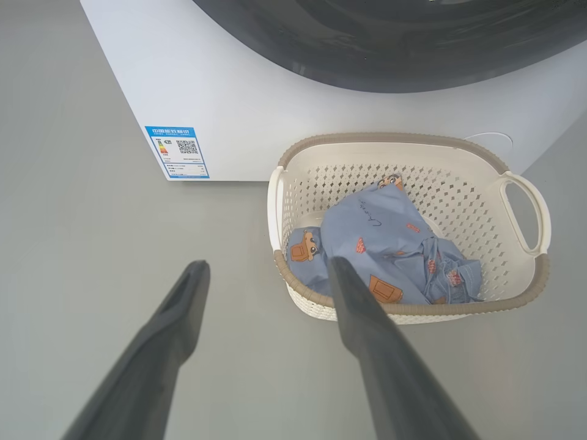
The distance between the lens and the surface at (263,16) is 24.3 cm.
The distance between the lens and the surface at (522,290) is 31.2 cm.
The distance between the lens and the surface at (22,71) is 63.3 cm.
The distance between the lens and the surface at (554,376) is 38.5 cm.
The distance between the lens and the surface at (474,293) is 36.5 cm.
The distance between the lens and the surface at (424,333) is 40.1 cm.
